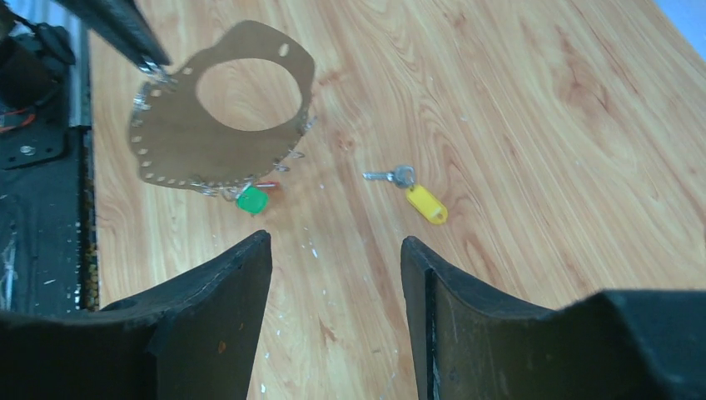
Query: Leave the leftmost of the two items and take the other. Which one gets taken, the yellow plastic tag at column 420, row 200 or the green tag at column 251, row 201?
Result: The yellow plastic tag
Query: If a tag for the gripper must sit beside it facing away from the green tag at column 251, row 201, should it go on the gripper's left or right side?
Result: Right
